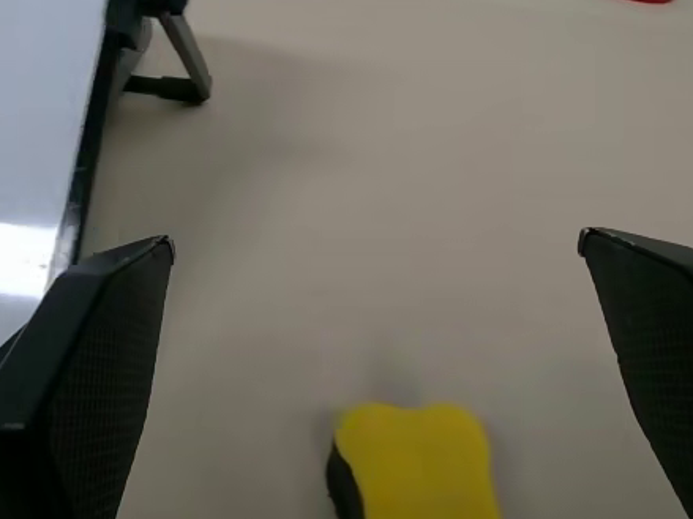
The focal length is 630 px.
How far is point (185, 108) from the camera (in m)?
0.28
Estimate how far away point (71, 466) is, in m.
0.06
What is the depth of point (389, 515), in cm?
14.5
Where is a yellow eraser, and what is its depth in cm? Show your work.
Pixel: (423, 481)
Edges: (329, 492), (494, 492)
Size in the image = 494 - 329 = 165 px
Actual size ≈ 4.1 cm
Depth = focal length * actual size / size in the image = 630 * 4.1 / 165 = 15.7 cm
